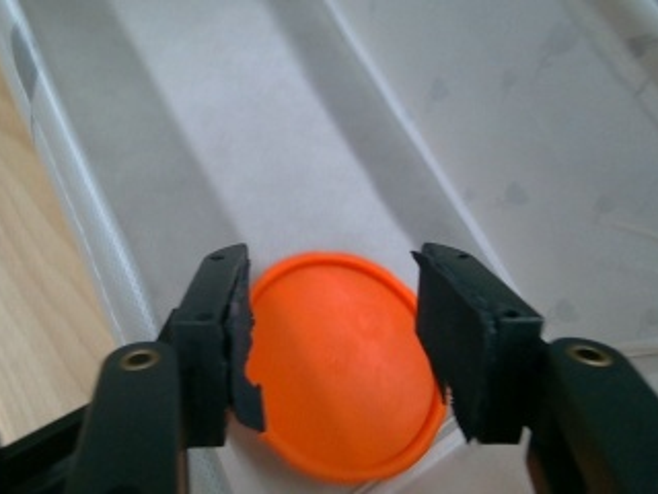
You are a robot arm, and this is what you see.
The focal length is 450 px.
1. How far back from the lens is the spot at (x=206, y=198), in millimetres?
318
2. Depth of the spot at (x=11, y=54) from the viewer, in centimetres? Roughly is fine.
12
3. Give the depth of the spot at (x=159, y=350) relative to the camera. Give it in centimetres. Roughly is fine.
7
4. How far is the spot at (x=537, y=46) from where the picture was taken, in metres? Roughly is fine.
0.28
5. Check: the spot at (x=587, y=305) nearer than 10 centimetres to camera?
Nope
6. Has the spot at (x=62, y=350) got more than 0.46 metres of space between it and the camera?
Nope
